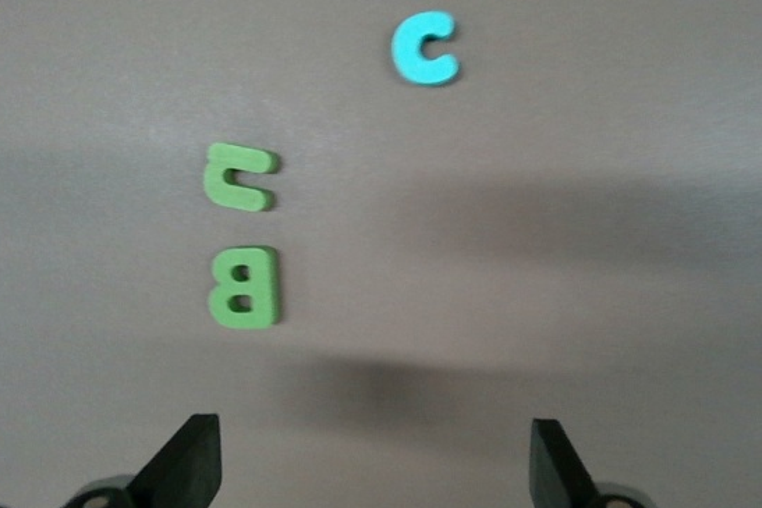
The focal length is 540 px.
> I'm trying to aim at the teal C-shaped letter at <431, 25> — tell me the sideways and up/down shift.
Right by 1.8 centimetres, up by 13.5 centimetres
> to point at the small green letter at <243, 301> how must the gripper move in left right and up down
Left by 5.6 centimetres, up by 3.4 centimetres
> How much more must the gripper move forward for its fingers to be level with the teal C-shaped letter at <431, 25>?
3.7 centimetres
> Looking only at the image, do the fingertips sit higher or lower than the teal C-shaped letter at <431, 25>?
Lower
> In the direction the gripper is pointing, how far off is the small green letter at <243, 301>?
5.2 centimetres
